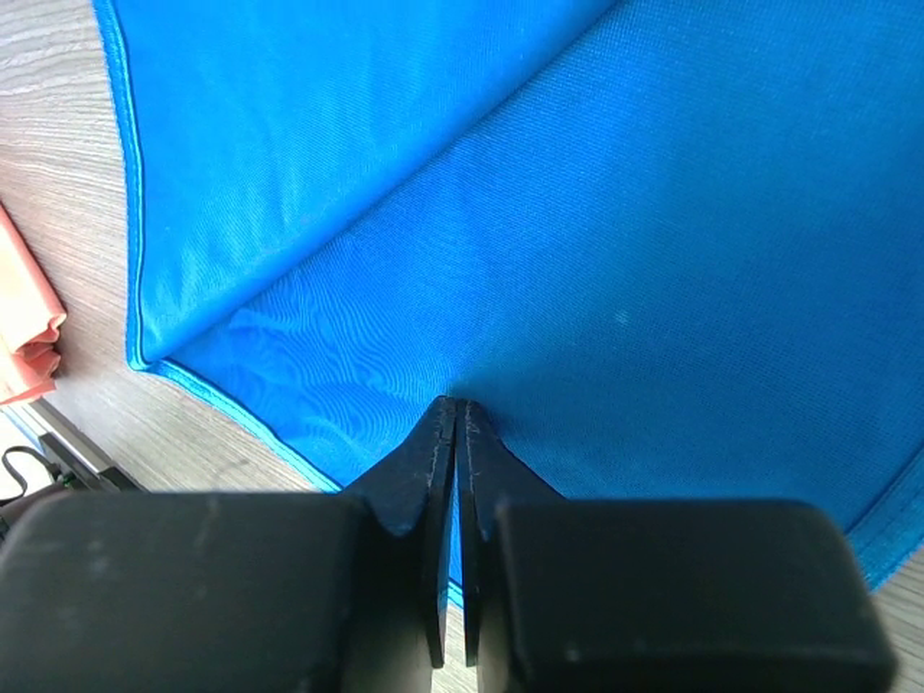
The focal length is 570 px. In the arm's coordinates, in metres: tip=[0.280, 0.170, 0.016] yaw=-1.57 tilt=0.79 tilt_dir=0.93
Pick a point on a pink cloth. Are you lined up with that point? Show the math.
Pink cloth: pixel (31, 306)
Going straight down, the gripper lands at: (461, 409)
Error right in the image ≈ -0.342 m
Error up in the image ≈ -0.051 m (measured in the arm's xy plane; from this camera angle, the point appears above the landing spot)
Image right, in the arm's axes = (cos(yaw), sin(yaw)) = (cos(-1.57), sin(-1.57)) = (0.001, -1.000)
Image up, in the arm's axes = (-sin(yaw), cos(yaw)) = (1.000, 0.001)
Move = error right × image right + error up × image up = -0.342 × (0.001, -1.000) + (-0.051) × (1.000, 0.001) = (-0.051, 0.342) m
Goal = tip + move = (0.280, 0.170) + (-0.051, 0.342) = (0.229, 0.512) m
Length of the move = √((-0.051)² + 0.342²) = 0.346 m
Lined up (within 0.02 m)? 0.346 ≥ 0.02, so no
